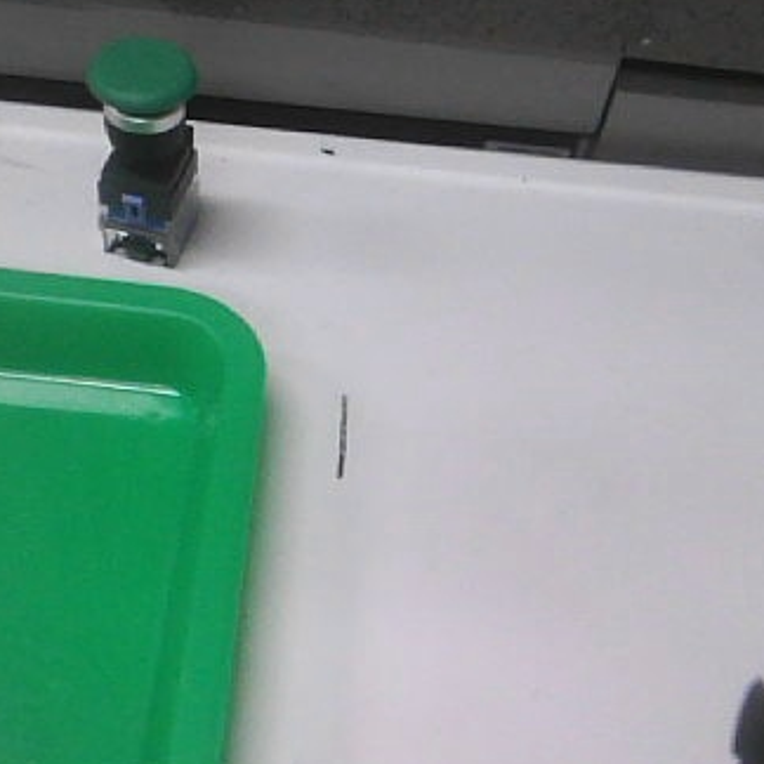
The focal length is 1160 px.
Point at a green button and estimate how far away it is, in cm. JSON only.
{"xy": [135, 74], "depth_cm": 40.5}
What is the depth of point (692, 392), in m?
0.44
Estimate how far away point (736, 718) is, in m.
0.36
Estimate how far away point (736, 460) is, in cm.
42.6
